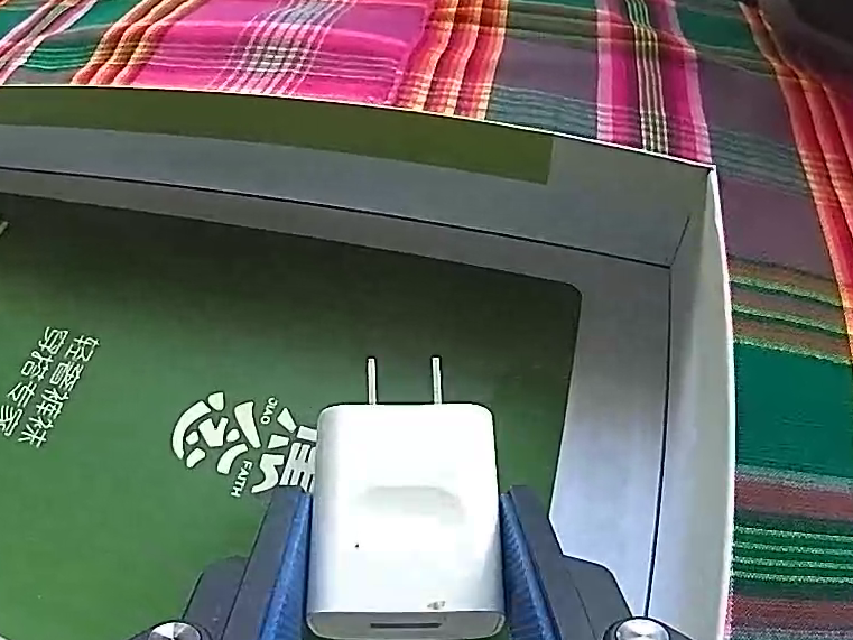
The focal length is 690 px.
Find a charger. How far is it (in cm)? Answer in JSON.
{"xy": [408, 519], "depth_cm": 11.2}
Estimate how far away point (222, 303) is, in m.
0.167
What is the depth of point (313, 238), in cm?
17.9
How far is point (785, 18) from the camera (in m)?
0.244
